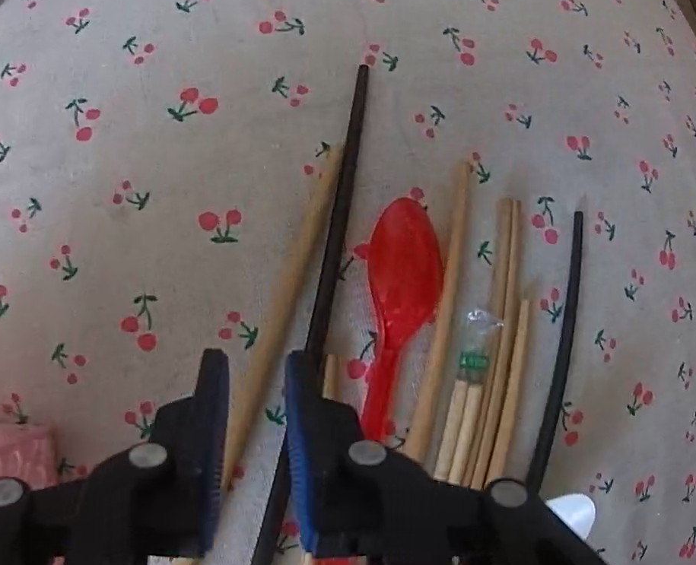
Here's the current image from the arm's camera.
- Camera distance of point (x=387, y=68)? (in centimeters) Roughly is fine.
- 16 cm
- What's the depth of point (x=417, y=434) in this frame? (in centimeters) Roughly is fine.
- 15 cm
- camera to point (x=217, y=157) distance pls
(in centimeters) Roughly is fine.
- 15 cm
